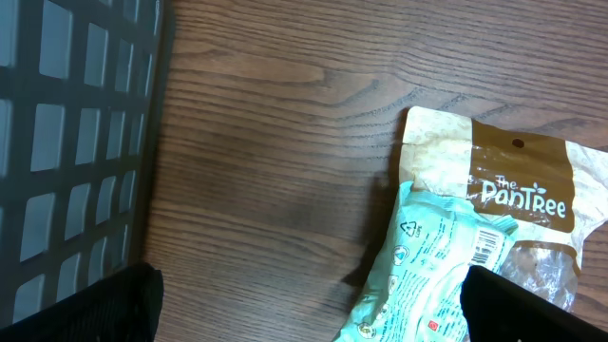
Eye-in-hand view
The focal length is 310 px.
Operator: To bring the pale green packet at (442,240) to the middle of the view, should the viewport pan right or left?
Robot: right
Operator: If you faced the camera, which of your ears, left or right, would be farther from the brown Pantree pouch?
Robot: right
